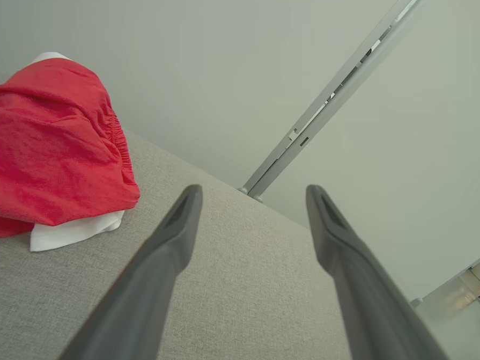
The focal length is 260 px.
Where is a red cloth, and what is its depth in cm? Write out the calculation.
Position in the image: (14, 158)
Edge pixels: (6, 82), (20, 232)
Apparent size = √((20 − 6)² + (232 − 82)²) = 151 px
Physical size ≈ 13.3 cm
Depth = focal length × physical size ÷ apparent size = 260 × 13.3 ÷ 151 = 22.9 cm
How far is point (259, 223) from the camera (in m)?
0.497
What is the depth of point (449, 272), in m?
1.202
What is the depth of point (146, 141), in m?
0.494
